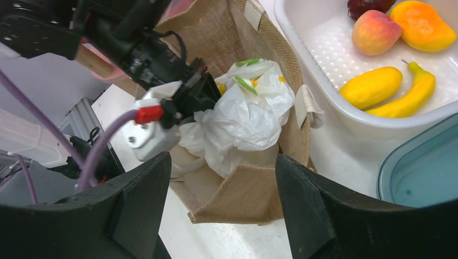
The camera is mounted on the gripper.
Given the location of the blue bin at <421, 172>, the move that brings the peach at <375, 33> there in camera terms is 2.0 in right, 9.7 in down and 1.5 in back.
The displacement taking the blue bin at <421, 172> to the grocery bag at <248, 113>, expressed in the camera's left/right, up/down and forward/back, is 11.6 in left, 3.6 in up and 3.9 in back.
